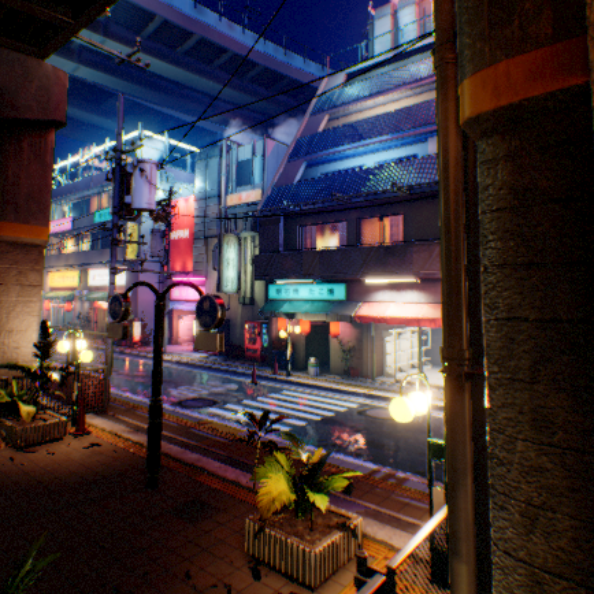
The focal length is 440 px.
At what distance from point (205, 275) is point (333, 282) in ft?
34.2

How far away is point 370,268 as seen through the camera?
1736 centimetres

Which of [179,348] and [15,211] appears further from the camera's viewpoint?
[179,348]

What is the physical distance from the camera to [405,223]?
17896 millimetres

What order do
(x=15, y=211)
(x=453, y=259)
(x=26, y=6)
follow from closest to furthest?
(x=453, y=259)
(x=26, y=6)
(x=15, y=211)

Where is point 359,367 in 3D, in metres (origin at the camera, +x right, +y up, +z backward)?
(2.61, -2.93, -19.68)

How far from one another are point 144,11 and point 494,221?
36.7 metres

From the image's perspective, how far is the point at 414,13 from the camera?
2303 centimetres

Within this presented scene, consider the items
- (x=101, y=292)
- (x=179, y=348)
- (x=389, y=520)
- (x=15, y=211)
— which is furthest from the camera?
(x=101, y=292)

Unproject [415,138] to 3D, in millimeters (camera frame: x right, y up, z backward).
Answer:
(5198, 7079, -19306)

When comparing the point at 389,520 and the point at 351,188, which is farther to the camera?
the point at 351,188

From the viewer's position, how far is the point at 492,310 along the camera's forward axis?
339 cm

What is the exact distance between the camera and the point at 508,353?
3299mm

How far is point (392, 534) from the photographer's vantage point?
6.33 meters

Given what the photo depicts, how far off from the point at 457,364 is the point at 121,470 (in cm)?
676

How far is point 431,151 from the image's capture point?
19.0 m

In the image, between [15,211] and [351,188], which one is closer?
[15,211]

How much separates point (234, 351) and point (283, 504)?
19306mm

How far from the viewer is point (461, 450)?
3813mm

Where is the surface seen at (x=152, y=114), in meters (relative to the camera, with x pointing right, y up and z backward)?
(-18.10, 22.95, -51.37)

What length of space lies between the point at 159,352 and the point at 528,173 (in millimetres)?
6149

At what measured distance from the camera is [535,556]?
3.21 m

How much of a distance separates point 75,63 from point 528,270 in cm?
4212
